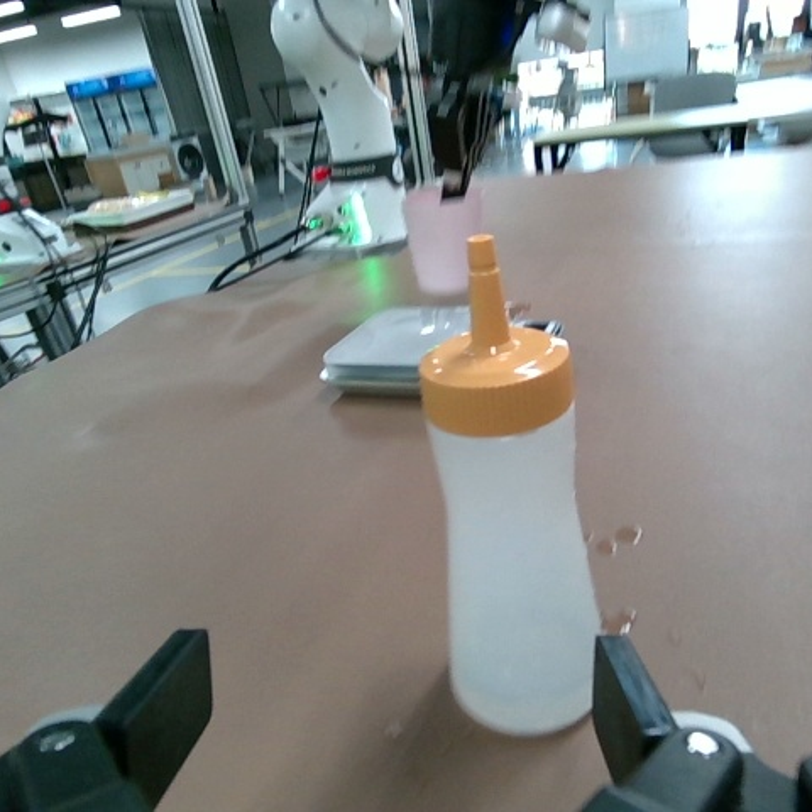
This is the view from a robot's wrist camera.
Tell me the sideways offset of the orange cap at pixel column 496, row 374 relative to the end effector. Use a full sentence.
Measured sideways from the fingers, the position of the orange cap at pixel column 496, row 374 is 2.6 centimeters right.

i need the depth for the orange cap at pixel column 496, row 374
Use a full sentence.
The orange cap at pixel column 496, row 374 sits 21.0 centimeters from the camera.

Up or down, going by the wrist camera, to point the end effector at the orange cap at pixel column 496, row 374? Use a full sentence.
In this camera frame, the fingers aim at the orange cap at pixel column 496, row 374 once they move up.

